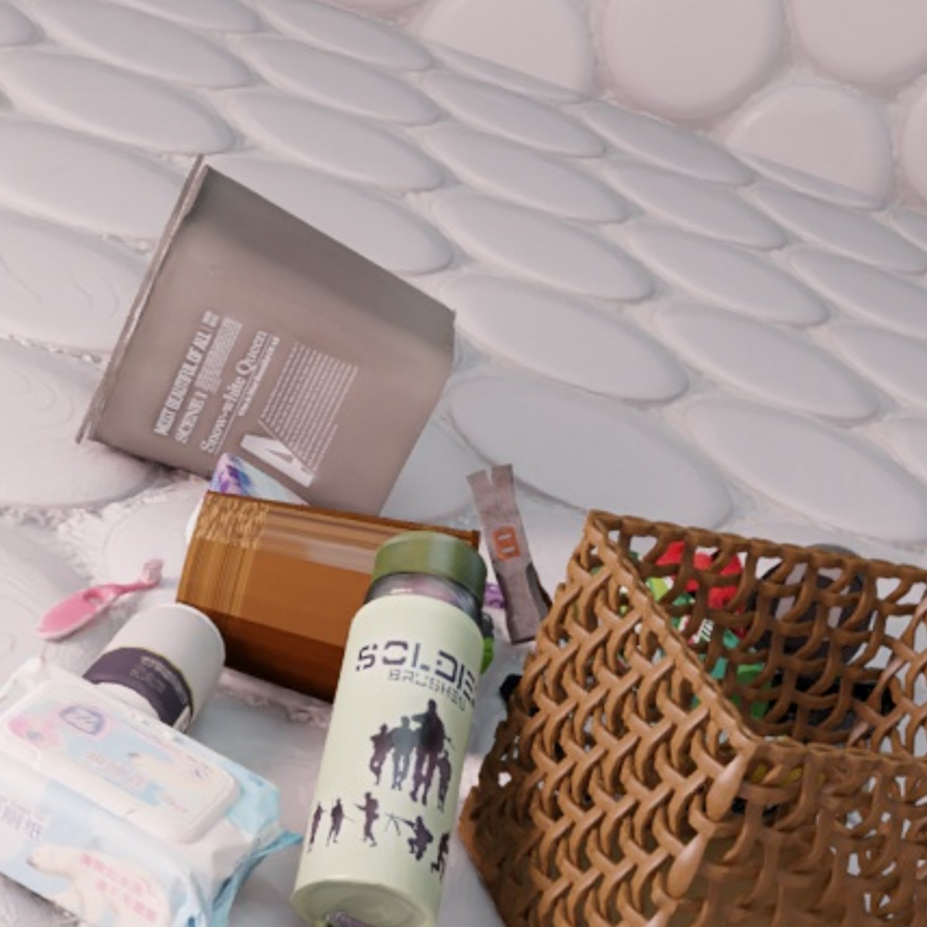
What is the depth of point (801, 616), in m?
1.398
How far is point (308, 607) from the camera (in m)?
1.153
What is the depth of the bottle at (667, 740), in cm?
126.5
